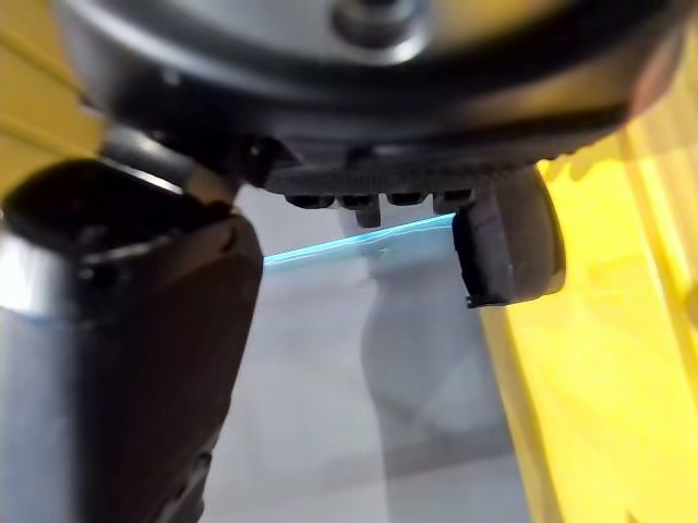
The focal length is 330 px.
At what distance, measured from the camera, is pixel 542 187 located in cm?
23.5

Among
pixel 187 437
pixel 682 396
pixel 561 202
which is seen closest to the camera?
pixel 187 437

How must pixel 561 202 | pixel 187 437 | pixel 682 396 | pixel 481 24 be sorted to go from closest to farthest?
pixel 481 24 < pixel 187 437 < pixel 682 396 < pixel 561 202

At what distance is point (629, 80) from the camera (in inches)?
1.87

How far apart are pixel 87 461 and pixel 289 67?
6.4cm

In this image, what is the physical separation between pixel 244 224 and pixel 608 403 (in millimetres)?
279

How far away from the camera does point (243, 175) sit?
0.215ft

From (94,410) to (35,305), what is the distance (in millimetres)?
17

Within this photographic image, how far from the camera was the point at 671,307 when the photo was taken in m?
0.150

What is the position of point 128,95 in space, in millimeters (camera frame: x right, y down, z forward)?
(-35, -27, 49)

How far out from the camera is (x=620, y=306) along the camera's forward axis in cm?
19.0

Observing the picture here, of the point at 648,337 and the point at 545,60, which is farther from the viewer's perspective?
the point at 648,337

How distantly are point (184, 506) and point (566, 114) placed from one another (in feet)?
0.354

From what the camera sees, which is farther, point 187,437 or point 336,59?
point 187,437

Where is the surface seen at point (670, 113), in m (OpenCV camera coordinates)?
(0.131, -0.066, 0.132)

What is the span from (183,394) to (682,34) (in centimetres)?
10.2

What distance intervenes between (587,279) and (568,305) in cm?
4.3

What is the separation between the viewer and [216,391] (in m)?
0.076

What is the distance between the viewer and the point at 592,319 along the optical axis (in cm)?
22.4

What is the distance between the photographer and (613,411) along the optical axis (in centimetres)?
22.4

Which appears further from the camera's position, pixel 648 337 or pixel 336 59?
pixel 648 337

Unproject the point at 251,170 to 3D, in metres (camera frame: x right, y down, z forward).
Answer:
(-0.021, -0.020, 0.065)

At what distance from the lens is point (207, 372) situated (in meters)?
0.069
